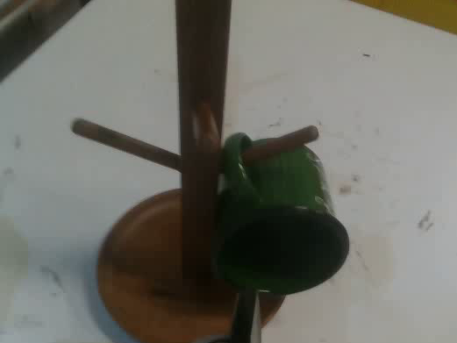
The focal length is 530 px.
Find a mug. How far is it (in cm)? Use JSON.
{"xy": [283, 243], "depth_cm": 38.9}
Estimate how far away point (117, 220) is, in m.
0.45
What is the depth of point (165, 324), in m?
0.39
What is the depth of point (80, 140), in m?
0.49
